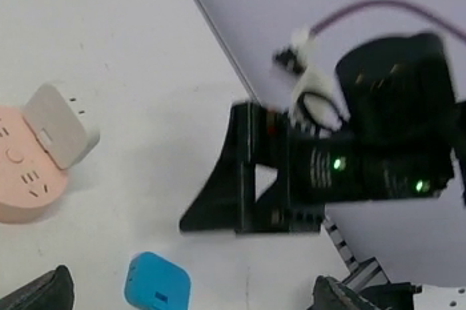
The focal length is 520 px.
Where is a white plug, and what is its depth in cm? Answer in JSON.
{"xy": [61, 124], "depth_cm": 43.8}
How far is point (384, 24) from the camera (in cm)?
74.7
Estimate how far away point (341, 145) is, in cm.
38.9
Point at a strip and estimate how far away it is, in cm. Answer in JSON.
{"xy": [1, 160], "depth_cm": 42.9}
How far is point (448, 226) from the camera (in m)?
0.771
